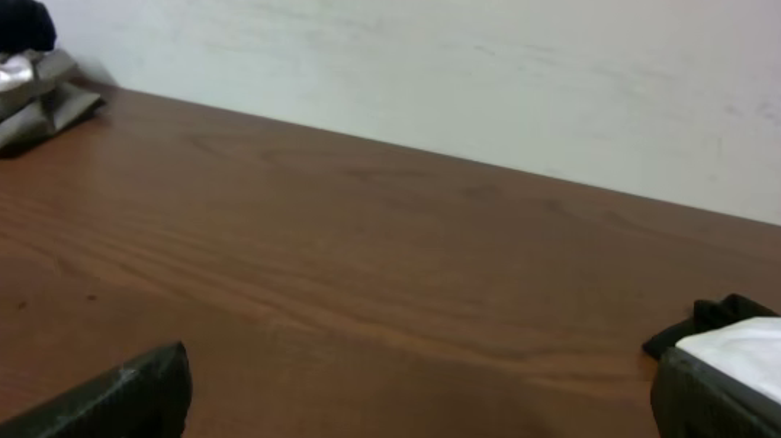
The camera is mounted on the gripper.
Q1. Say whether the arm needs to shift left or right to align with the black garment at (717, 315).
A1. right

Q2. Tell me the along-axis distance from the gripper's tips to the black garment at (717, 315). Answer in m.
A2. approx. 0.232 meters

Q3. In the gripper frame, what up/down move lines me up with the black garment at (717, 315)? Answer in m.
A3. 0.158 meters down

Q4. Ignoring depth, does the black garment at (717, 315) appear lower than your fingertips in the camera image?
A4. no

